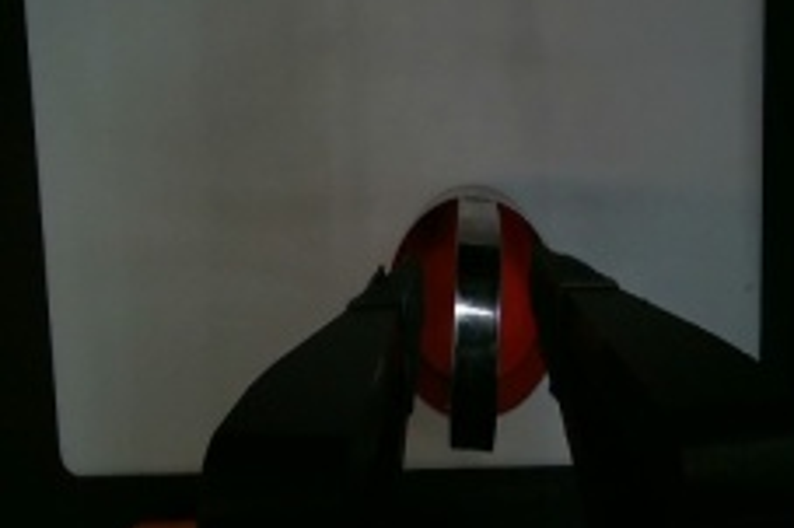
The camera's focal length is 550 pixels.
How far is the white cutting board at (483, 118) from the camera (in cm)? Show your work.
Actual span ≈ 27.1 cm
Opposite edges: (36, 118), (760, 118)
Span in the image = 760 - 36 = 724 px
Depth = focal length * actual span / span in the image = 550 * 27.1 / 724 = 20.6 cm
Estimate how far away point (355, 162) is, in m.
0.203
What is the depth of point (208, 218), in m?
0.207
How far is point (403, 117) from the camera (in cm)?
20.1
